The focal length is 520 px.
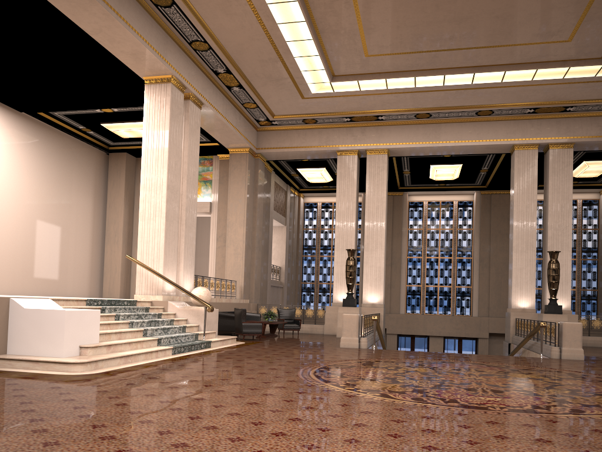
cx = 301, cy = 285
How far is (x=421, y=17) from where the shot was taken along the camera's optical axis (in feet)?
37.7

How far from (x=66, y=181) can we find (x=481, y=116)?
13808mm

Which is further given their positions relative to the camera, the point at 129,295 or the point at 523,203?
the point at 129,295

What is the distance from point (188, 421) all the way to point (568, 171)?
1594 cm

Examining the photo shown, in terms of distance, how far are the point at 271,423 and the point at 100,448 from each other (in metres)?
1.41

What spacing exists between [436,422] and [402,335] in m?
19.7

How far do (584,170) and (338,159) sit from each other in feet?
30.7

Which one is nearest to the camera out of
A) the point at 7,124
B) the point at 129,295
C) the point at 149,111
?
the point at 149,111

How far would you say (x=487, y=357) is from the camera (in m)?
11.1

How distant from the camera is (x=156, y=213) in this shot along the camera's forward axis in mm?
12356

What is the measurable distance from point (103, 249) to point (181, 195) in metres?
7.46

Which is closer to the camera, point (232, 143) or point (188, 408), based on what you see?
point (188, 408)

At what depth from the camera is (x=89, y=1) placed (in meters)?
9.38

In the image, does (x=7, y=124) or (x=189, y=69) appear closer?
(x=189, y=69)

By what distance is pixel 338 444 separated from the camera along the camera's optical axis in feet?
12.4

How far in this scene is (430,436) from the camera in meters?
4.08

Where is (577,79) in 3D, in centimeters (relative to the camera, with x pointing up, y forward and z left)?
(557, 1399, -745)

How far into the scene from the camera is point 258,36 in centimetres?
1231

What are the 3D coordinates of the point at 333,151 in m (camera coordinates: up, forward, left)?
(4.67, 18.08, -1.12)

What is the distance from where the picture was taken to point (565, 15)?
11227 millimetres

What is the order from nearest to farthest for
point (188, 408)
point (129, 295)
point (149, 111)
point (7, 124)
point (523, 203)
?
point (188, 408) < point (149, 111) < point (7, 124) < point (523, 203) < point (129, 295)

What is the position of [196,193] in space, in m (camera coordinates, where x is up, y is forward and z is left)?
(2.46, 13.92, 2.82)

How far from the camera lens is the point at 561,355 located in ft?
37.1
